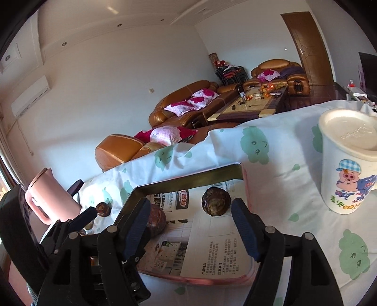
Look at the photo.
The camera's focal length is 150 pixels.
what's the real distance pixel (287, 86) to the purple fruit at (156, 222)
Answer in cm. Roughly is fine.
about 238 cm
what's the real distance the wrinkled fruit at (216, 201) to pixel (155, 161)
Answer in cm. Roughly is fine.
about 15 cm
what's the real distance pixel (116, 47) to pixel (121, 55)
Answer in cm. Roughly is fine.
about 21 cm
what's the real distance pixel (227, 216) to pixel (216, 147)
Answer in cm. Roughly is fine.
about 11 cm
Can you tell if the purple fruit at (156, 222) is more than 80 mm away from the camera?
yes
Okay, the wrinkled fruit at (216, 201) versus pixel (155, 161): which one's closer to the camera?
the wrinkled fruit at (216, 201)
